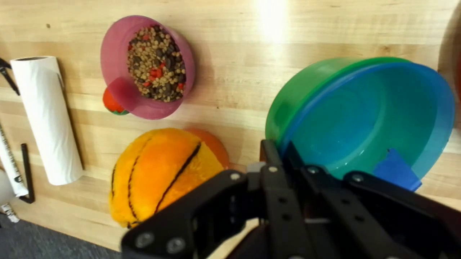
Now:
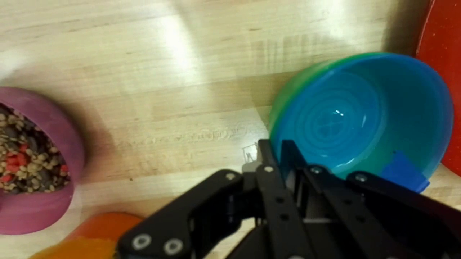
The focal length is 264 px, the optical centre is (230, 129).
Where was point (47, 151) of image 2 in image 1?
[173, 71]
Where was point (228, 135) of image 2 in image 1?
hidden
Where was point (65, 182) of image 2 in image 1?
[177, 97]
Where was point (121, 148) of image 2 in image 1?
[217, 81]
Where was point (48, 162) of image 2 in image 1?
[172, 78]
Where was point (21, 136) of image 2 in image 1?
[163, 57]
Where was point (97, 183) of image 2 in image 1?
[195, 105]
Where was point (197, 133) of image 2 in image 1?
[272, 82]
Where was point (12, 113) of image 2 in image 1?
[162, 41]
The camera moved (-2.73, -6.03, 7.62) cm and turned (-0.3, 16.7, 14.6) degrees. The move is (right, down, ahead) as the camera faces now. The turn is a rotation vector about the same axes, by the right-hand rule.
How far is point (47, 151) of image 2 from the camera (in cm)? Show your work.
Same point in image 1: (173, 71)
Lens distortion: small
Without the rotation = (173, 71) rotated by (0.3, -16.7, -14.6) degrees = (70, 91)
Disparity in y = 91 − 151 = -60 px
Pixels from centre = 91 − 129 = -38 px
Depth = (focal length × move down − pixels from centre × move ahead) / disparity = (264 × (-6.03) − (-38) × 7.62) / (-60) = (-1591.92 − (-289.56)) / (-60) = -1302.36 / (-60) = 21.7 cm
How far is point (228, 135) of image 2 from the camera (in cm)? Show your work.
Same point in image 1: hidden, so can't triangulate
Depth by eye ≈ 23.4 cm
